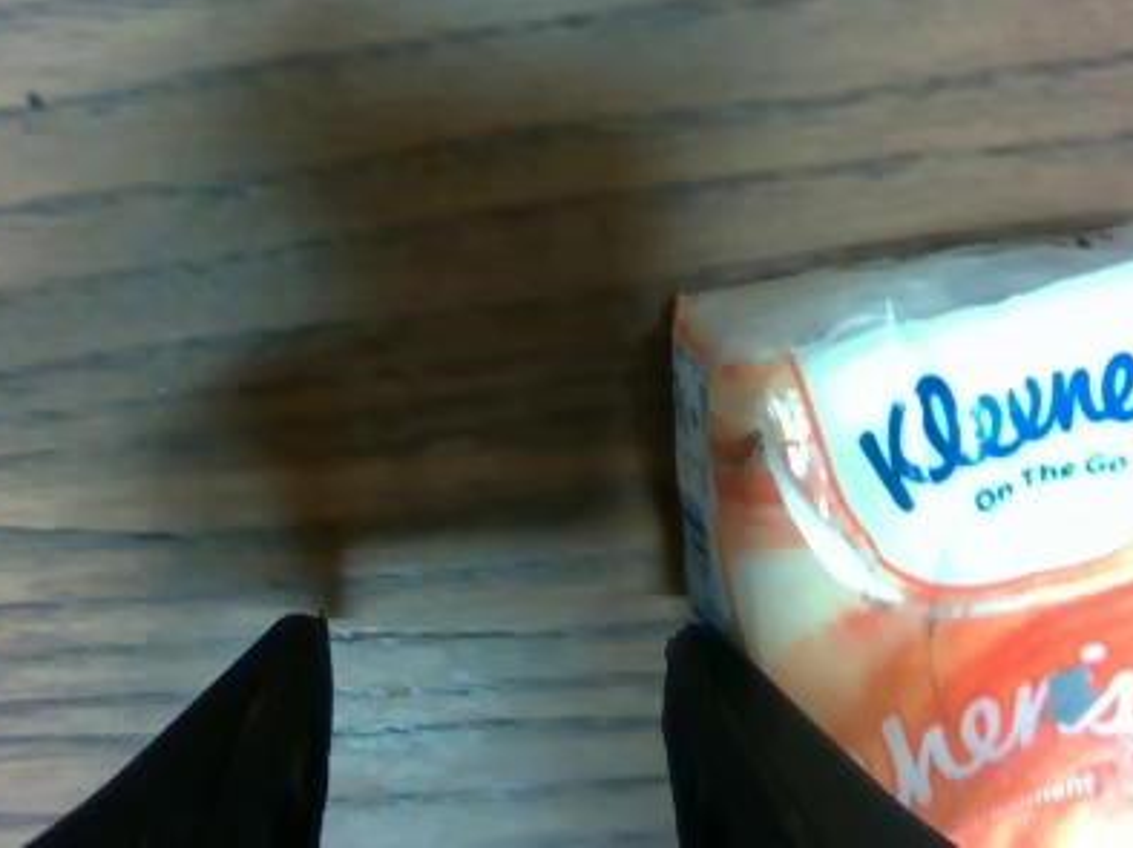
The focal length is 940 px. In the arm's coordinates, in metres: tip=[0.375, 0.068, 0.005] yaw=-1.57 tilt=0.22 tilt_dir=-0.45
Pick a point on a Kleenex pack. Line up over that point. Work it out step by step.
Kleenex pack: pixel (1005, 504)
Where the gripper would land: (495, 607)
Gap right in the picture ≈ 0.042 m
Gap up in the picture ≈ 0.022 m
Picture right, in the arm's axes = (cos(yaw), sin(yaw)) = (cos(-1.57), sin(-1.57)) = (0.001, -1.000)
Picture up, in the arm's axes = (-sin(yaw), cos(yaw)) = (1.000, 0.001)
Move = gap right * picture right + gap up * picture up = 0.042 * (0.001, -1.000) + 0.022 * (1.000, 0.001) = (0.022, -0.042) m
Goal = tip + move = (0.375, 0.068) + (0.022, -0.042) = (0.397, 0.026) m
Length of the move = sqrt(0.022^2 + (-0.042)^2) = 0.047 m
Lined up already (within 0.02 m)? 0.047 >= 0.02, so no
